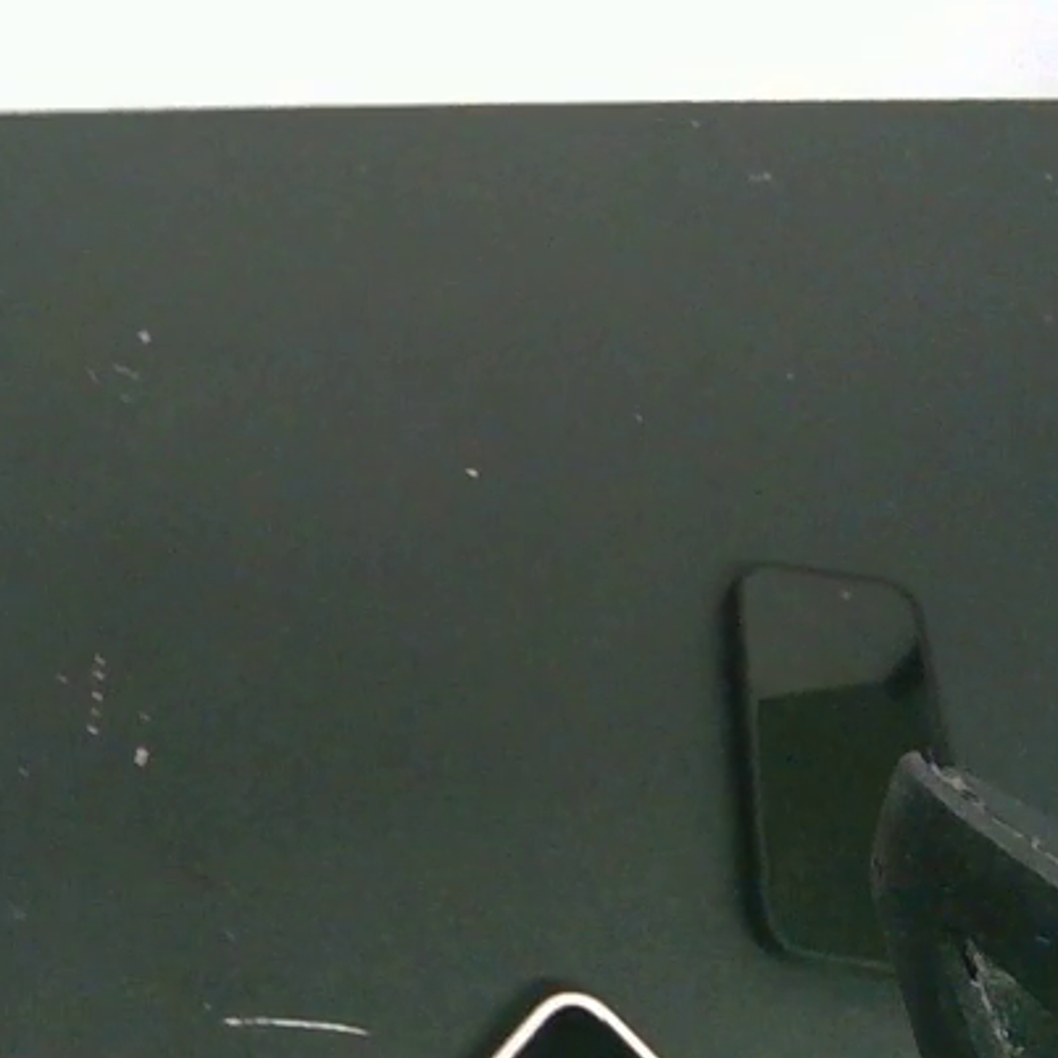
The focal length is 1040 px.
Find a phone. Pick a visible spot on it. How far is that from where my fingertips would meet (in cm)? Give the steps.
Where the fingertips would meet: pixel (407, 822), depth ≈ 9.6 cm
Phone: pixel (832, 656), depth ≈ 39.0 cm
Forward = object depth - fingertip depth = 39.0 - 9.6 = 29.4 cm
Right of the fingertips ≈ 16.3 cm
Down from the fingertips ≈ 3.9 cm
Straight-line distance = √(forward² + right² + down²) = √(29.4² + 16.3² + 3.9²) = 33.8 cm
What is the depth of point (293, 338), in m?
0.487
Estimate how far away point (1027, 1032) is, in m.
0.079
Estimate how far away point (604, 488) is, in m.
0.445
